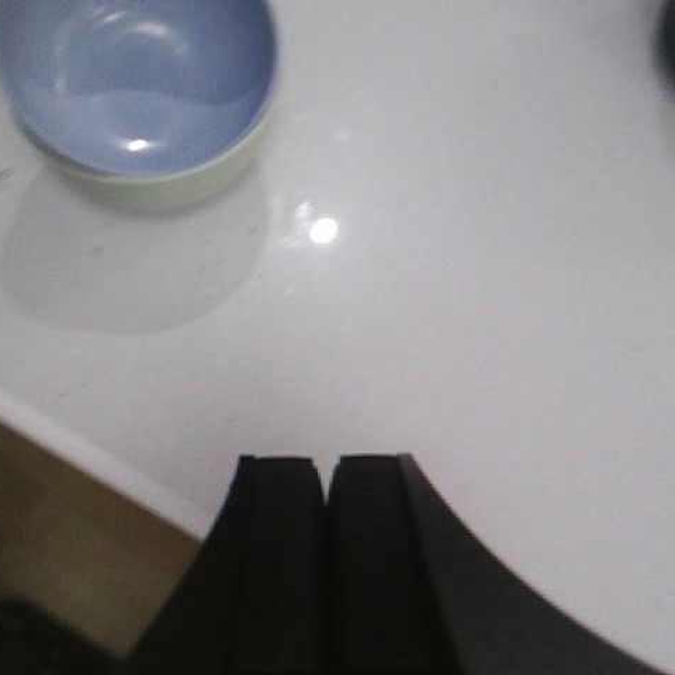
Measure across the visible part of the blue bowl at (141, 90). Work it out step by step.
Actual size ≈ 12.5 cm
Opposite edges: (4, 90), (272, 90)
Apparent size = 272 − 4 = 268 px
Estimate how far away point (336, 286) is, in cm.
36.6
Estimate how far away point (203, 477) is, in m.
0.319
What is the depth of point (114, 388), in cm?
33.5
